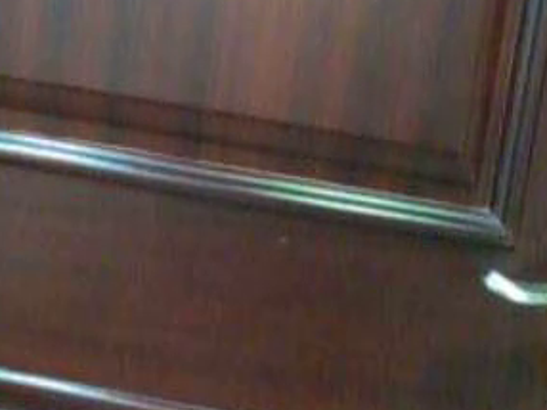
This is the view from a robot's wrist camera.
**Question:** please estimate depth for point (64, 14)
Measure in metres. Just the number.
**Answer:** 0.455

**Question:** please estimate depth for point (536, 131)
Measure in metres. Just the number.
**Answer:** 0.485

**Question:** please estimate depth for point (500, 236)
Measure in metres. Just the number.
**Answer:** 0.487

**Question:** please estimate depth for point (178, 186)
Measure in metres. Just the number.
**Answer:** 0.467

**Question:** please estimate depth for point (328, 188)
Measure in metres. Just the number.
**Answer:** 0.477

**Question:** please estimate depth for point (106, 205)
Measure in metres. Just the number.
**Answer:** 0.464

